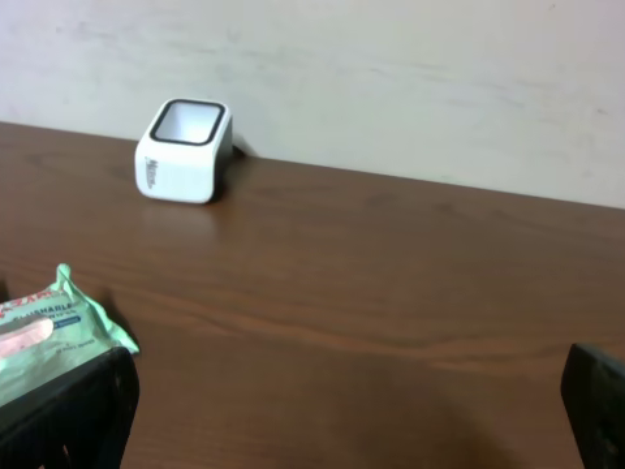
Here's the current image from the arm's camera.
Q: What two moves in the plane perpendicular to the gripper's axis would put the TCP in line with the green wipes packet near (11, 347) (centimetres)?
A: 19.7 centimetres to the left and 9.3 centimetres down
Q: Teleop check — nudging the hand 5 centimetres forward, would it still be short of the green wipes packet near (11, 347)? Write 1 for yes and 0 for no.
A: 1
